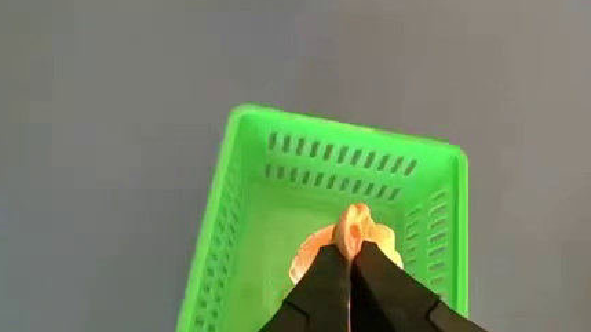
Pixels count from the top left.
Could you tell me how far apart the point at x=24, y=252 and the green basket near x=215, y=256 really are, in centimeters? Reply in plain English. -> The straight-line distance between the point at x=24, y=252 and the green basket near x=215, y=256 is 10.7 centimetres.
What is the true 3D distance from the point at x=29, y=194 to the point at x=555, y=84, in centimeters? Reply in plain English. -> The estimated distance from the point at x=555, y=84 to the point at x=29, y=194 is 33.9 centimetres.
Is the separation between the green basket near x=215, y=256 and the camera under 8.1 centimetres? -> No.
